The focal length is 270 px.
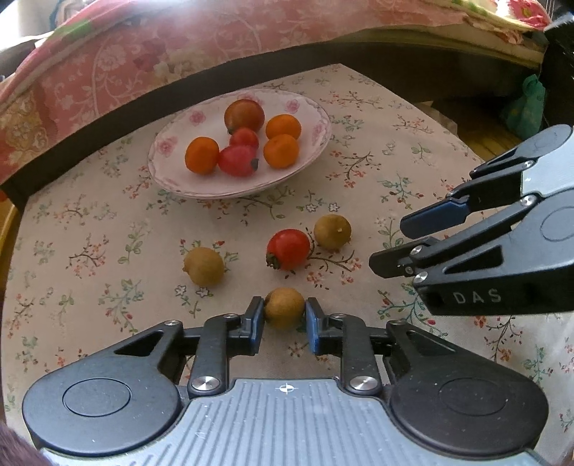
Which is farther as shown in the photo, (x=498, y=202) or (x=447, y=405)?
(x=498, y=202)

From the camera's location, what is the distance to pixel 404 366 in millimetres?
68

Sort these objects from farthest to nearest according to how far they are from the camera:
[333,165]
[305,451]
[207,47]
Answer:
[207,47], [333,165], [305,451]

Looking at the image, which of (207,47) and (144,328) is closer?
(144,328)

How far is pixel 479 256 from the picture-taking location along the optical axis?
8.0 centimetres

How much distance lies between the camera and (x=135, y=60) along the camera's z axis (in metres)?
0.25

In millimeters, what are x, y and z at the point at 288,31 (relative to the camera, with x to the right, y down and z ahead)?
(3, -311, 305)

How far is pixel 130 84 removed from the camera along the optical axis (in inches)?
10.72

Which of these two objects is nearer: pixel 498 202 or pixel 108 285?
pixel 498 202

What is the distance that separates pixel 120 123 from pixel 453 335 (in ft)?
1.47

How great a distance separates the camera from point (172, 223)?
223mm

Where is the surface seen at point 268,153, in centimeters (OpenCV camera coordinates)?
(-1.5, -7.7, 22.6)

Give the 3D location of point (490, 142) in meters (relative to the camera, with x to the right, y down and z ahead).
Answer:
(0.746, -0.365, 0.717)

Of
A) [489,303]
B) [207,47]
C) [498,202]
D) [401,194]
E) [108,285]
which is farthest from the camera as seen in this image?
[207,47]

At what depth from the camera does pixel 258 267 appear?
0.636 feet

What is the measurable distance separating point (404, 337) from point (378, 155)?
0.711ft

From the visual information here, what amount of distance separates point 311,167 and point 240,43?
0.23m

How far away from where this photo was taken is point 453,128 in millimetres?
671

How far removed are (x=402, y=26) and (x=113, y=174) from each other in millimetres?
550

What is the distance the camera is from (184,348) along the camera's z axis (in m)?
0.10

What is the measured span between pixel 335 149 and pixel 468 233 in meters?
0.19

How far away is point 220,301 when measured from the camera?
0.18 meters

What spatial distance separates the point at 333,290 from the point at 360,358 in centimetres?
10.5
